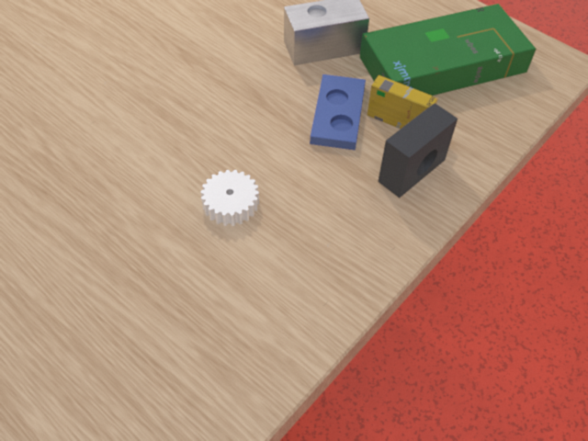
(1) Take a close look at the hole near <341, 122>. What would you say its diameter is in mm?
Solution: 21
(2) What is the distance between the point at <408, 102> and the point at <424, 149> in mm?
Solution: 65
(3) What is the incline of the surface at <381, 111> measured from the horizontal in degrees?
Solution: 90
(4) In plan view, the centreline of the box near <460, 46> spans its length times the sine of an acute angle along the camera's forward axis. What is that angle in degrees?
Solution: 19
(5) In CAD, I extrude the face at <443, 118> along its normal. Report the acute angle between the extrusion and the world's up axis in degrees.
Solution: 0
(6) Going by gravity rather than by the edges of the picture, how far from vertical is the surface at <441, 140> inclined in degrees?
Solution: 0
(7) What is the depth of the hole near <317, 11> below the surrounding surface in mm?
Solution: 4
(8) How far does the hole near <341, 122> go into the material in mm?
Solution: 6
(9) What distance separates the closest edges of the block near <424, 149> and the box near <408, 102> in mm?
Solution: 7
